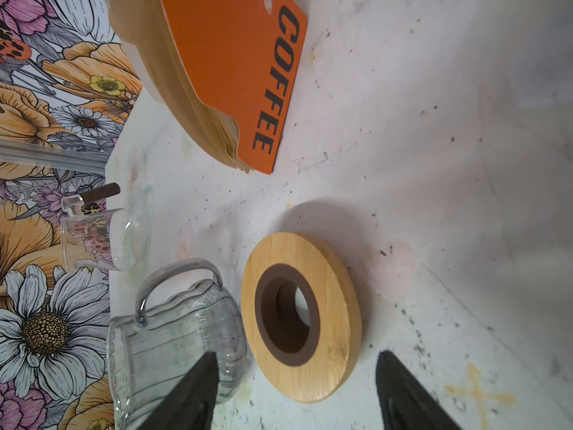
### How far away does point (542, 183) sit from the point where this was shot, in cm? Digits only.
9.1

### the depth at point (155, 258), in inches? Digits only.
16.7

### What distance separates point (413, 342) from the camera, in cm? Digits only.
12.3

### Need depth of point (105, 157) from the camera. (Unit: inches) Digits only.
31.9

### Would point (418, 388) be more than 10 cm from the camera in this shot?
no

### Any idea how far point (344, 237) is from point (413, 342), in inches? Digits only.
2.6

